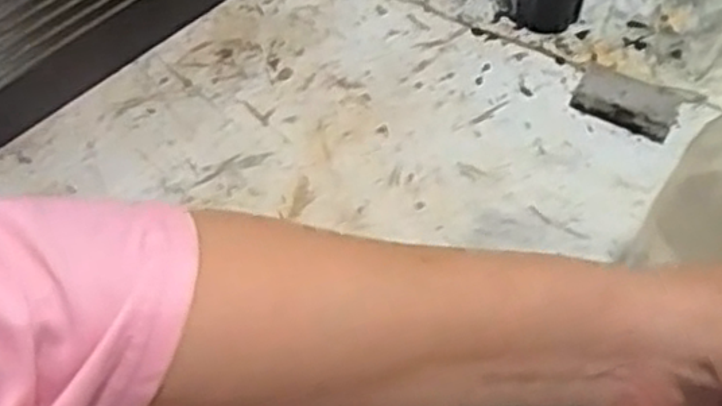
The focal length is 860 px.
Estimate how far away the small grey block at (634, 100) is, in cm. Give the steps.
Opposite edges: (577, 83), (677, 123)
Real span ≈ 7.8 cm
Span in pixels = √((677 − 577)² + (123 − 83)²) = 108 px
Depth = focal length × real span / span in pixels = 860 × 7.8 / 108 = 62.1 cm
